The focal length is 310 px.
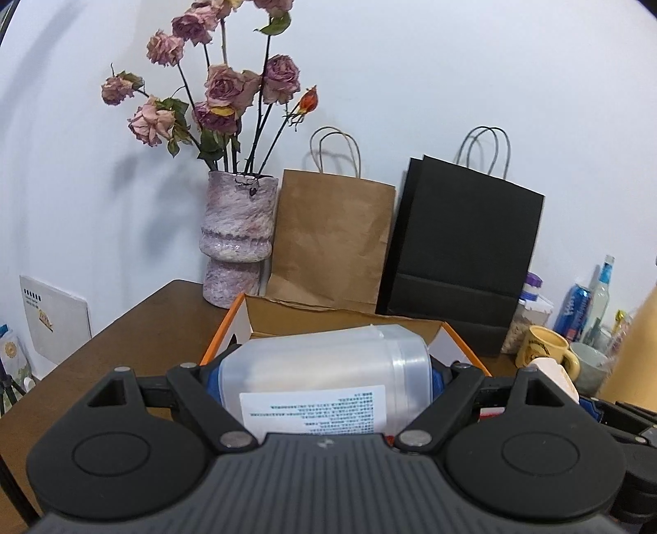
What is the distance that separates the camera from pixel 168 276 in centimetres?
65.8

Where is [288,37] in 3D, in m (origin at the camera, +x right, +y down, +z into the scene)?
(-0.079, -0.485, 0.488)

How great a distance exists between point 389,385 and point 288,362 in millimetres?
35

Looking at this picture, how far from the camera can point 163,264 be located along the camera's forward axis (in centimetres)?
64.9

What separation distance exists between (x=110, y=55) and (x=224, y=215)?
0.627 m

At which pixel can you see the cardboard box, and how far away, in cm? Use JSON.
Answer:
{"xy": [345, 316], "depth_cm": 46.9}

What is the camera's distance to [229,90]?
0.343m

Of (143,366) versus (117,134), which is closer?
(143,366)

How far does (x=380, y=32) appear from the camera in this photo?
475 millimetres

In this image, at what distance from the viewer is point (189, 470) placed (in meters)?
0.046

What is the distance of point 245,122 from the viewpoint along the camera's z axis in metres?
0.548

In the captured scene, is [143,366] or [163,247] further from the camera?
[163,247]

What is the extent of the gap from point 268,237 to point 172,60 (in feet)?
1.215

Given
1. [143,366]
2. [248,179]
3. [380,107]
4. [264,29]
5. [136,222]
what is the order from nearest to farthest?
[264,29], [143,366], [248,179], [380,107], [136,222]

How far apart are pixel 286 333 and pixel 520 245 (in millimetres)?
439

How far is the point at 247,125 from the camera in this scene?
549 millimetres

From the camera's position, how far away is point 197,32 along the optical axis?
290 millimetres

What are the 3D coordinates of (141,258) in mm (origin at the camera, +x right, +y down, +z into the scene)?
(-452, -39, 648)

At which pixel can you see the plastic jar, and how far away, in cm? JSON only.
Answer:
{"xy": [324, 370], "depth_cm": 9.7}
